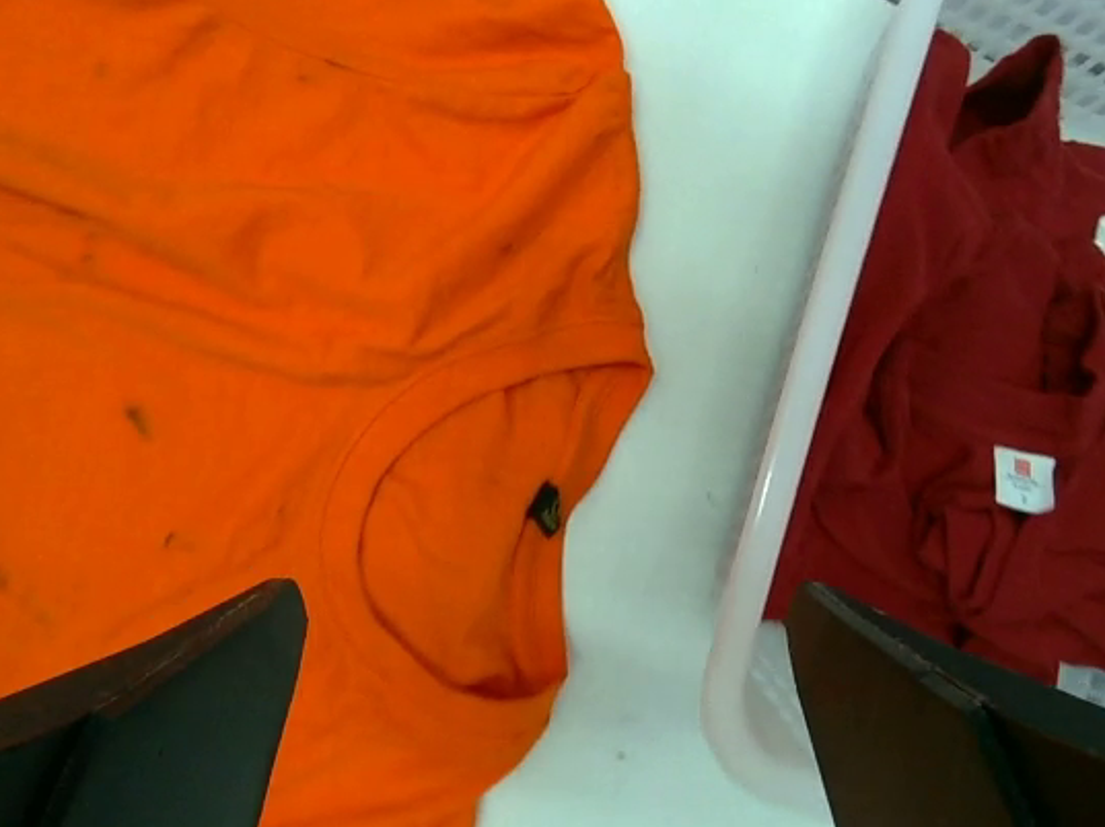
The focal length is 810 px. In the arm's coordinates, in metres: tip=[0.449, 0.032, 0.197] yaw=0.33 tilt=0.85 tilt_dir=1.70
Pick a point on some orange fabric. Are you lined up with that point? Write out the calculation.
Orange fabric: pixel (264, 301)
Going straight down, the gripper lands at: (448, 524)
Error right in the picture ≈ -0.072 m
Error up in the picture ≈ 0.089 m
Picture right, in the arm's axes = (cos(yaw), sin(yaw)) = (cos(0.33), sin(0.33)) = (0.946, 0.324)
Picture up, in the arm's axes = (-sin(yaw), cos(yaw)) = (-0.324, 0.946)
Move = error right * picture right + error up * picture up = -0.072 * (0.946, 0.324) + 0.089 * (-0.324, 0.946) = (-0.097, 0.061) m
Goal = tip + move = (0.449, 0.032) + (-0.097, 0.061) = (0.352, 0.093) m
Length of the move = sqrt((-0.097)^2 + 0.061^2) = 0.115 m
Lined up (within 0.02 m)? 0.115 >= 0.02, so no
